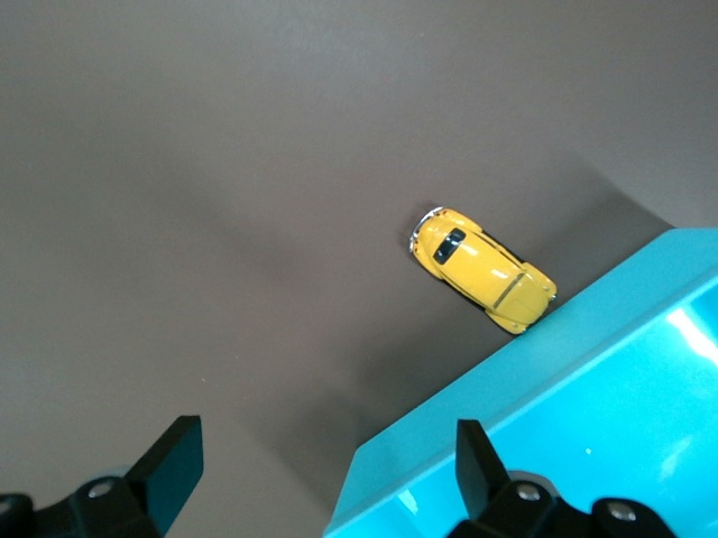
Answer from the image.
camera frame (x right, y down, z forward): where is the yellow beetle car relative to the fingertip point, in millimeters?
(72, -76, 130)

